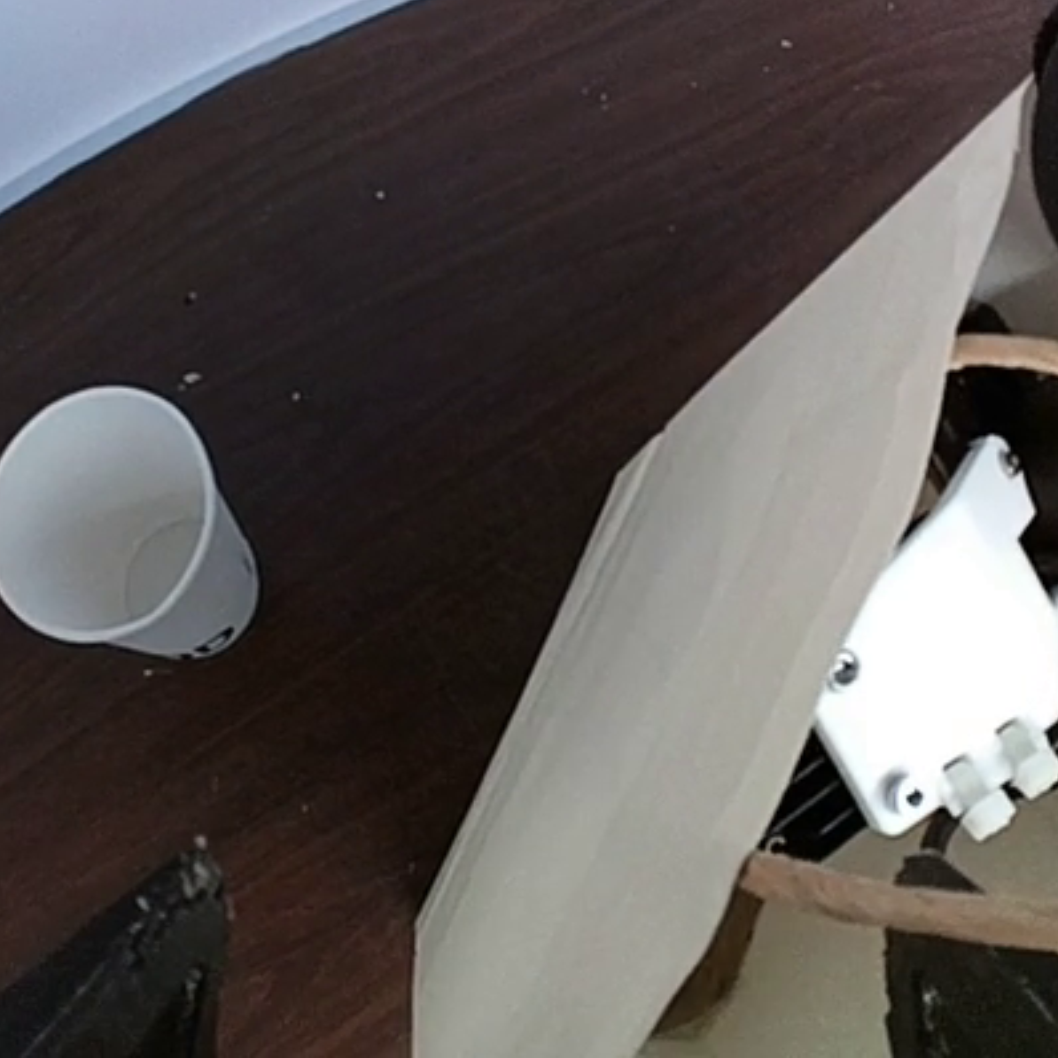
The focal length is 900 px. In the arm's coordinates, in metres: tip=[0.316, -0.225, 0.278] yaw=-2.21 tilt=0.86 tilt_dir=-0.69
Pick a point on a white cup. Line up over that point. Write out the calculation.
White cup: pixel (115, 546)
Spot straight below the gripper: (519, 859)
Offset right in the image ~ -0.173 m
Offset up in the image ~ 0.116 m
Image right, in the arm's axes = (cos(yaw), sin(yaw)) = (cos(-2.21), sin(-2.21)) = (-0.597, -0.803)
Image up, in the arm's axes = (-sin(yaw), cos(yaw)) = (0.803, -0.597)
Move = offset right * image right + offset up * image up = -0.173 * (-0.597, -0.803) + 0.116 * (0.803, -0.597) = (0.196, 0.070) m
Target = tip + move = (0.316, -0.225) + (0.196, 0.070) = (0.512, -0.155) m
Length of the move = sqrt(0.196**2 + 0.070**2) = 0.208 m
Lined up to begin with (within 0.02 m)? 0.208 >= 0.02, so no
